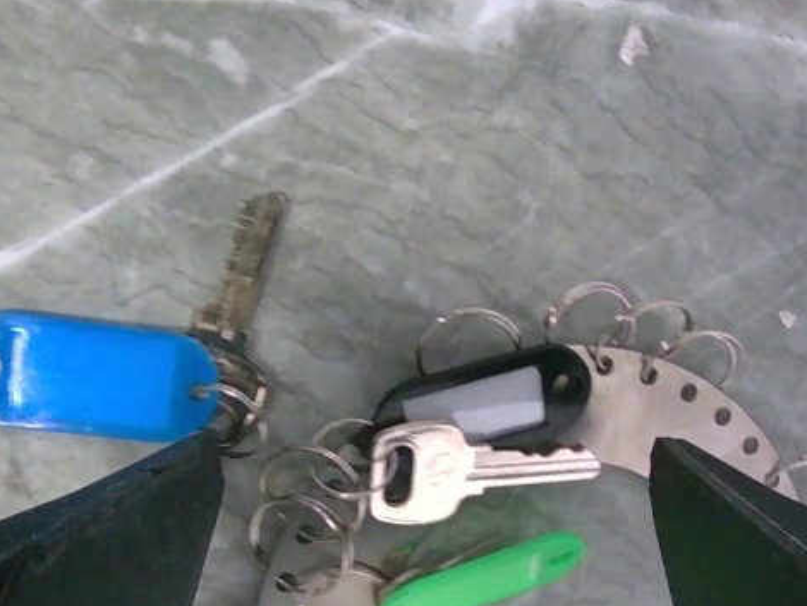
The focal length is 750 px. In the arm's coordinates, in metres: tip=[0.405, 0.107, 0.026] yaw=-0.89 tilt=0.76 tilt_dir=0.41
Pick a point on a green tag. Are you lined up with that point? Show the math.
Green tag: pixel (447, 594)
Going straight down, the gripper lands at: (429, 447)
Gap right in the image ≈ 0.004 m
Gap up in the image ≈ -0.034 m
Image right, in the arm's axes = (cos(yaw), sin(yaw)) = (cos(-0.89), sin(-0.89)) = (0.629, -0.777)
Image up, in the arm's axes = (-sin(yaw), cos(yaw)) = (0.777, 0.629)
Move = gap right · image right + gap up · image up = 0.004 · (0.629, -0.777) + (-0.034) · (0.777, 0.629) = (-0.024, -0.024) m
Target = tip + move = (0.405, 0.107) + (-0.024, -0.024) = (0.381, 0.083) m
Distance to move = √((-0.024)² + (-0.024)²) = 0.034 m
Lined up (within 0.02 m)? 0.034 ≥ 0.02, so no
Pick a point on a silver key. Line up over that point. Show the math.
Silver key: pixel (462, 467)
Going straight down, the gripper lands at: (429, 447)
Gap right in the image ≈ 0.008 m
Gap up in the image ≈ -0.006 m
Image right, in the arm's axes = (cos(yaw), sin(yaw)) = (cos(-0.89), sin(-0.89)) = (0.629, -0.777)
Image up, in the arm's axes = (-sin(yaw), cos(yaw)) = (0.777, 0.629)
Move = gap right · image right + gap up · image up = 0.008 · (0.629, -0.777) + (-0.006) · (0.777, 0.629) = (0.000, -0.010) m
Target = tip + move = (0.405, 0.107) + (0.000, -0.010) = (0.405, 0.097) m
Distance to move = √(0.000² + (-0.010)²) = 0.010 m
Lined up before moving (within 0.02 m)? 0.010 < 0.02, so yes
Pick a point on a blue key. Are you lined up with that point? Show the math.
Blue key: pixel (62, 373)
Going straight down, the gripper lands at: (429, 447)
Gap right in the image ≈ -0.069 m
Gap up in the image ≈ 0.018 m
Image right, in the arm's axes = (cos(yaw), sin(yaw)) = (cos(-0.89), sin(-0.89)) = (0.629, -0.777)
Image up, in the arm's axes = (-sin(yaw), cos(yaw)) = (0.777, 0.629)
Move = gap right · image right + gap up · image up = -0.069 · (0.629, -0.777) + 0.018 · (0.777, 0.629) = (-0.029, 0.065) m
Target = tip + move = (0.405, 0.107) + (-0.029, 0.065) = (0.376, 0.172) m
Distance to move = √((-0.029)² + 0.065²) = 0.071 m
Lined up (within 0.02 m)? 0.071 ≥ 0.02, so no
